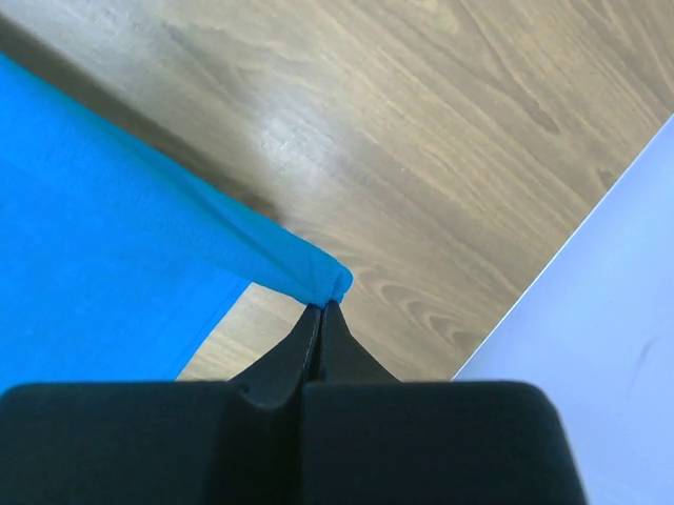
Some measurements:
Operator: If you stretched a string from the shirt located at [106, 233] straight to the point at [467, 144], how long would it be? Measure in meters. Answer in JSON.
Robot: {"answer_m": 0.233}
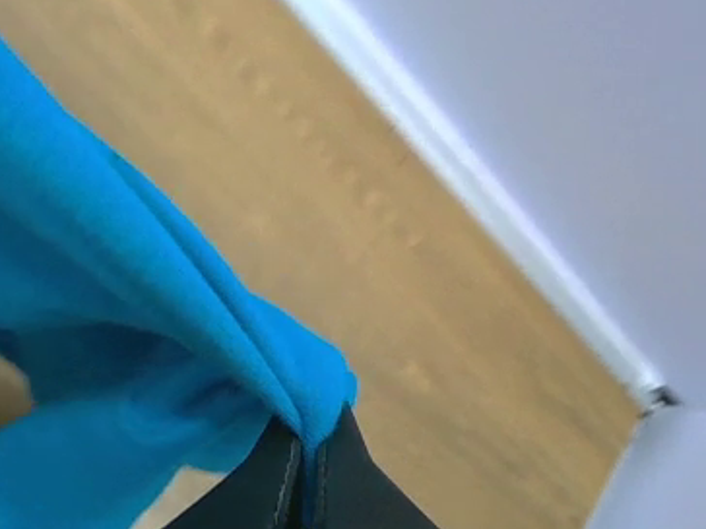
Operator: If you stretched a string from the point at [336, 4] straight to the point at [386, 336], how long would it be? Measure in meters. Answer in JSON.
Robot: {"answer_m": 0.242}
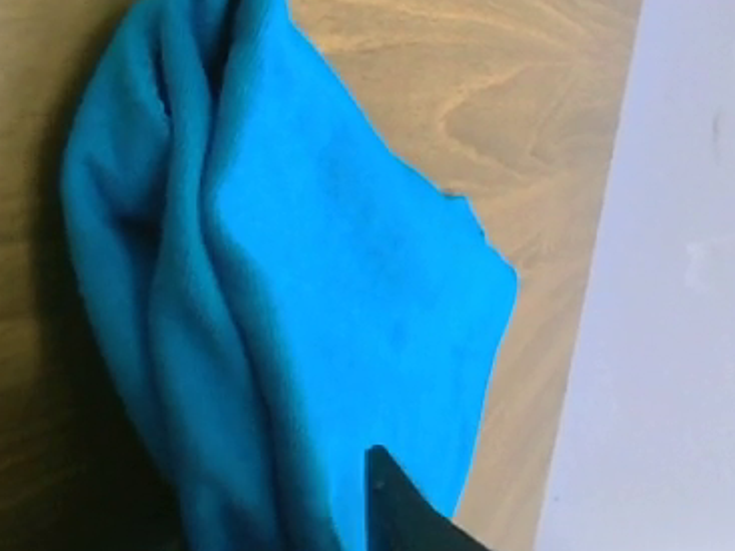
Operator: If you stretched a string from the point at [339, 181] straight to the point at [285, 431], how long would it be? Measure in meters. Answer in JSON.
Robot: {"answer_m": 0.056}
